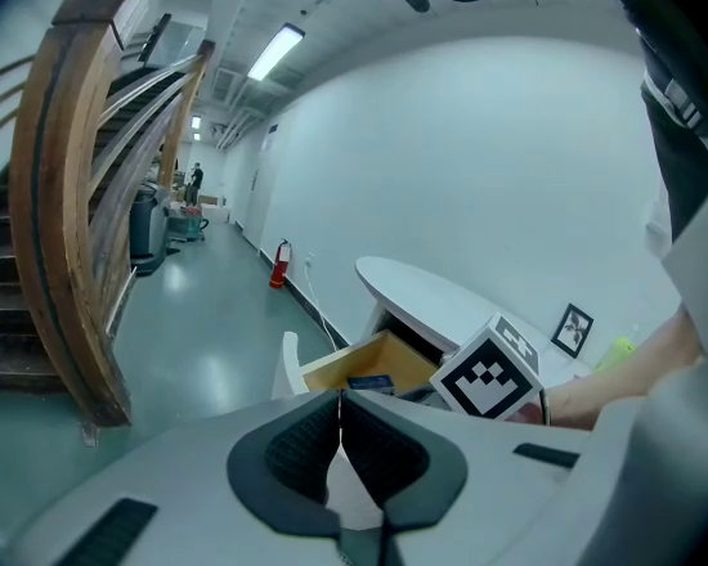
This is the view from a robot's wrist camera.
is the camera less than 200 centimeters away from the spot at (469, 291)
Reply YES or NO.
YES.
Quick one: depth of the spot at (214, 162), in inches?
Roughly 160.3 inches from the viewpoint.
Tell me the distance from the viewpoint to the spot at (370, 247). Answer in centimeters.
Depth: 117.6 centimeters.
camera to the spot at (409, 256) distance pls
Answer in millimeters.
988 millimeters or so.
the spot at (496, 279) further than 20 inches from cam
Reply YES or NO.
YES.
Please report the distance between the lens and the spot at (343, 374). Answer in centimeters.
Close to 37.7 centimeters.
